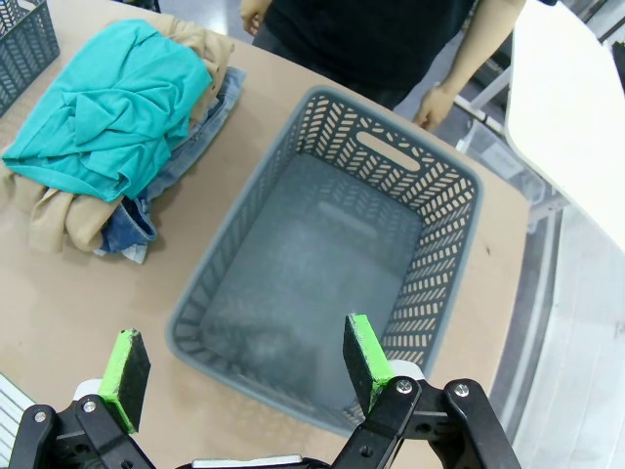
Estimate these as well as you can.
<question>camera to the white table at [572, 107] distance pls
Answer in mm. Digits only.</question>
<answer>717</answer>
<question>Quick one: depth of pixel [434, 80]? Answer in mm. Digits only.</question>
<answer>1807</answer>
<question>Which of these two is further from the camera: the blue denim bottoms at [124, 232], pixel [590, 254]?</question>
<answer>pixel [590, 254]</answer>
<question>Report the depth value at pixel [213, 404]. Answer in mm. Digits only.</question>
<answer>359</answer>
